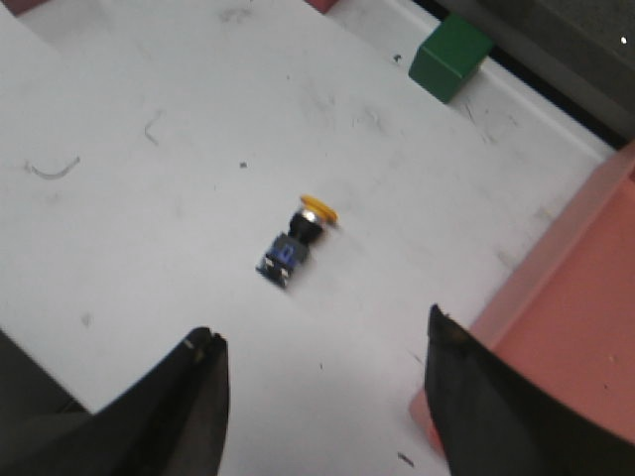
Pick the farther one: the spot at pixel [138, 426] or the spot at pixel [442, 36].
the spot at pixel [442, 36]
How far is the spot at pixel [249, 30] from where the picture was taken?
approximately 47.3 cm
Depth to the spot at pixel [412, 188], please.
approximately 44.7 cm
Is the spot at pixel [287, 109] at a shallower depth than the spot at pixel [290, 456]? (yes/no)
no
